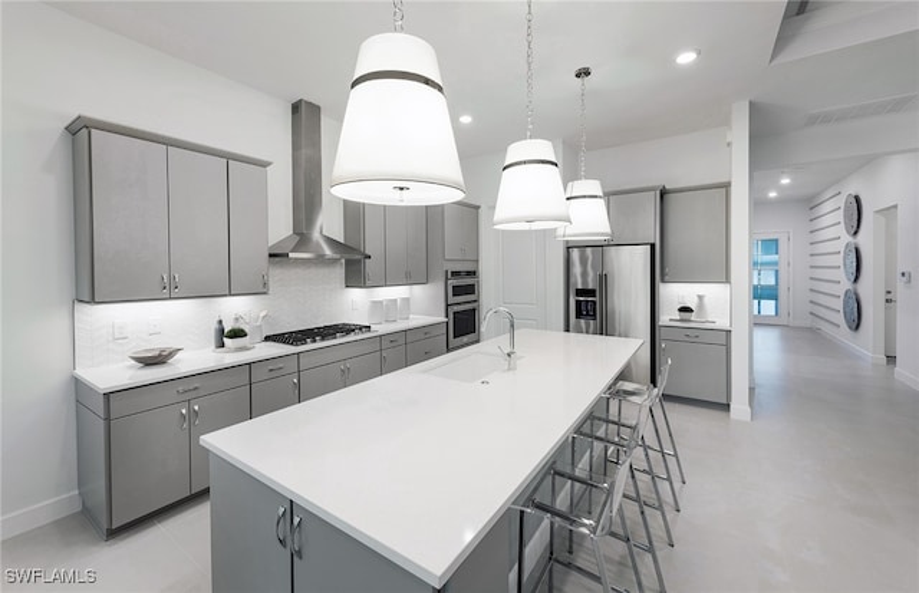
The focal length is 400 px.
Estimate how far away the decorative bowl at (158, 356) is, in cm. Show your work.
Endpoints: (129, 355), (181, 350)
True size ≈ 33.3 cm
Apparent size = √((181 − 129)² + (355 − 350)²) = 52 px
Depth = focal length × true size / apparent size = 400 × 33.3 / 52 = 256.2 cm
